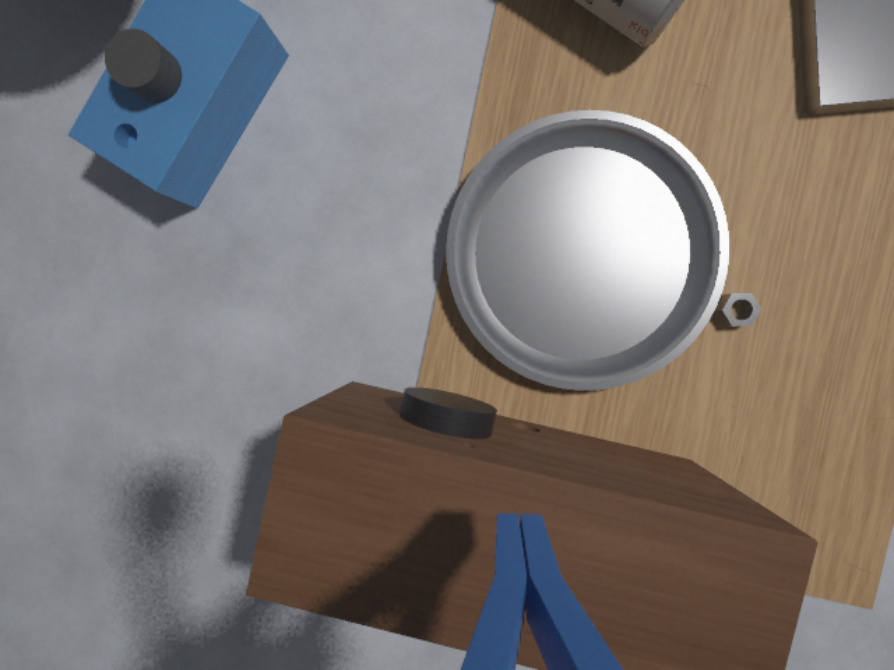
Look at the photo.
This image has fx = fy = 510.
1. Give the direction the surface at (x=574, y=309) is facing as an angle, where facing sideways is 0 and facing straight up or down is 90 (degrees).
90 deg
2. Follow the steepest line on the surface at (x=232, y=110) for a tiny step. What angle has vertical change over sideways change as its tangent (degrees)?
90 deg
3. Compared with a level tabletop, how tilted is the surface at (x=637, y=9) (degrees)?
64 deg
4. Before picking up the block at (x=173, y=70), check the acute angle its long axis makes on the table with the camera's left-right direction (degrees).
58 deg
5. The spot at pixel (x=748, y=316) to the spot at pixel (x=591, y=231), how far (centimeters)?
10 cm
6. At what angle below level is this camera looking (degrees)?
87 deg
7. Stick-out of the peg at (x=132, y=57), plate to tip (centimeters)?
2 cm
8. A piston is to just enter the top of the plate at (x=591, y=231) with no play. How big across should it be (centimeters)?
15 cm
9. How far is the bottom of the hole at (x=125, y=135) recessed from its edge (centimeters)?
1 cm
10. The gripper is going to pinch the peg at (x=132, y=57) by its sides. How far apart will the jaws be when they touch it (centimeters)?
3 cm
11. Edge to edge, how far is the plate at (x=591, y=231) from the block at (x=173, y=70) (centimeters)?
14 cm
